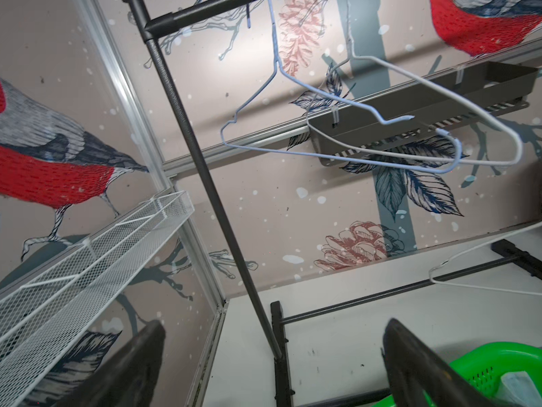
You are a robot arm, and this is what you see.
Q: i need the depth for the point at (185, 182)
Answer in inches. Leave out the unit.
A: 25.5
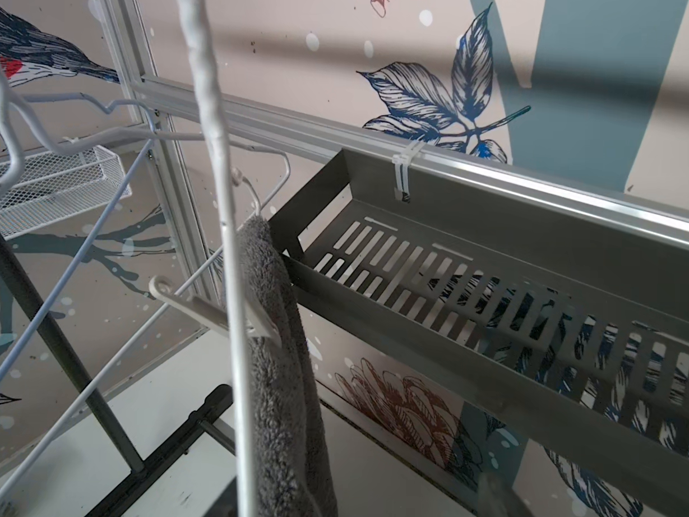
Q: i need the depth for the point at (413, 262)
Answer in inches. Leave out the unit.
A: 13.0
